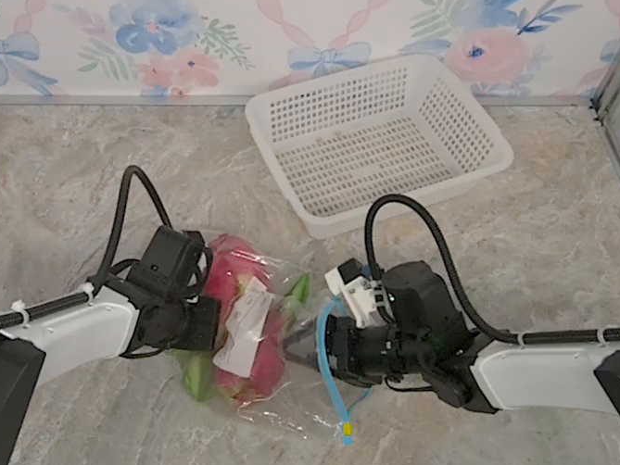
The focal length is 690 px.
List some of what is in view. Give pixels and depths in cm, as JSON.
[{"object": "white plastic basket", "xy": [364, 147], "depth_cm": 115.6}]
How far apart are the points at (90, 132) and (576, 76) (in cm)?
86.4
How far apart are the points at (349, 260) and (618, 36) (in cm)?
66.4
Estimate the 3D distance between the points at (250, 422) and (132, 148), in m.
0.509
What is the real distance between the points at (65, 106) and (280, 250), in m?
0.470
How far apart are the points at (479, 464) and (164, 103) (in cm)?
75.6
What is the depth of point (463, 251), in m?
1.032
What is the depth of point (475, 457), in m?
0.851
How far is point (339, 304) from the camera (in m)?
0.843
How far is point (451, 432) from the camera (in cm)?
87.0
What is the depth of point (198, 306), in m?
0.853
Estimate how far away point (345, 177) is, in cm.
111.2
